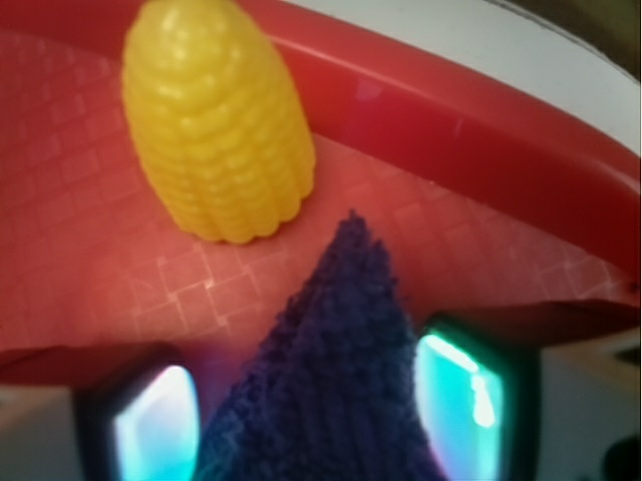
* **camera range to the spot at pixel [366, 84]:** 6.2 cm
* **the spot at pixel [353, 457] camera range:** 5.0 cm
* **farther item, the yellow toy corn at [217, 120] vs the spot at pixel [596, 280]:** The spot at pixel [596, 280]
